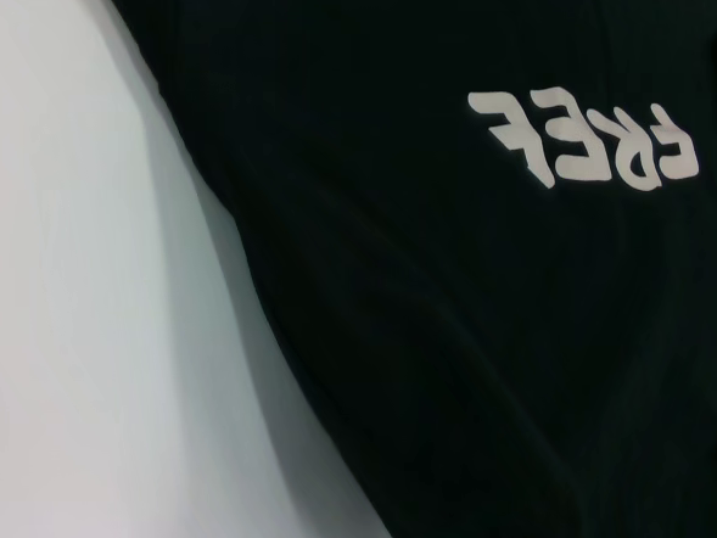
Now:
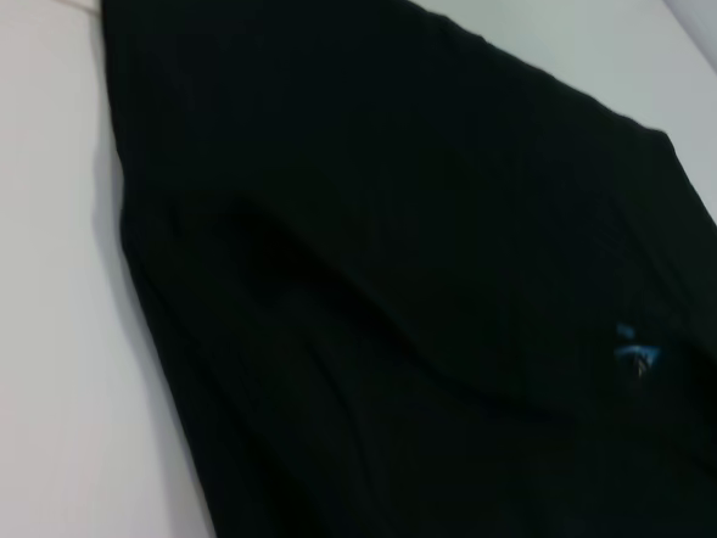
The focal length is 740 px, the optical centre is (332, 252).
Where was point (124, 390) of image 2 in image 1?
[41, 120]
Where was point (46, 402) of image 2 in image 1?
out of view
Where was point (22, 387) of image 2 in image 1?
out of view
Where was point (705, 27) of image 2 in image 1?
out of view
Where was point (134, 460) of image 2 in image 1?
[62, 176]
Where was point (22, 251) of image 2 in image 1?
out of view
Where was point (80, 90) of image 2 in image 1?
out of view
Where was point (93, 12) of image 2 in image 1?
out of view
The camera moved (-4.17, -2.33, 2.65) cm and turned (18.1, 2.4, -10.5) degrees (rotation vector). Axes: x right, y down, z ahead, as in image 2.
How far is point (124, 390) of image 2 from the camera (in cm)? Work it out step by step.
Match in image 1: (41, 120)
Lens distortion: small
With the camera's turn undone = (41, 120) rotated by (-18.1, -2.4, 10.5) degrees = (18, 300)
Parallax in x = 18 − 124 = -106 px
Pixels from centre = 18 − 332 = -314 px
Depth = (focal length × move right − pixels from centre × move ahead) / parallax = (740 × (-4.17) − (-314) × 2.65) / (-106) = (-3085.8 − (-832.1)) / (-106) = -2253.7 / (-106) = 21.3 cm
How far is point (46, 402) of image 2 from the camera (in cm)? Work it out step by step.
Match in image 1: out of view, so can't triangulate
Depth by eye ≈ 19.8 cm
